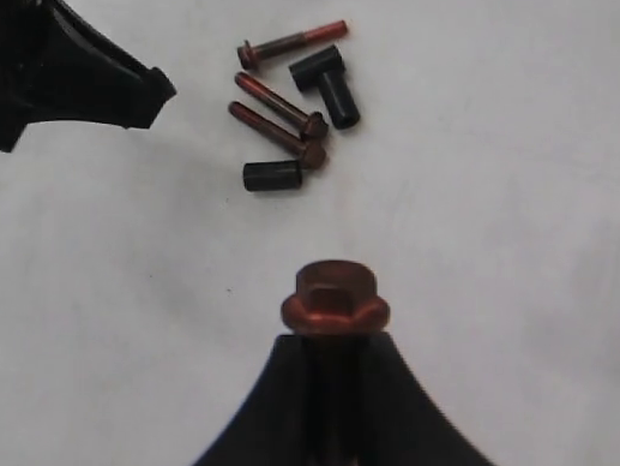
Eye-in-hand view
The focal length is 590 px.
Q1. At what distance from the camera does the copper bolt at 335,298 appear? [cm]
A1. Approximately 10.3cm

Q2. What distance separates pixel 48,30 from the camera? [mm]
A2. Approximately 238mm

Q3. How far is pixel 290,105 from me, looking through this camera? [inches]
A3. Approximately 14.6in

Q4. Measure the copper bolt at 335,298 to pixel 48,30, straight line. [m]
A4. Approximately 0.196m

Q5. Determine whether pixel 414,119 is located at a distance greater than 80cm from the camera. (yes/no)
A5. No

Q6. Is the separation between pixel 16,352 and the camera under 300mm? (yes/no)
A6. No

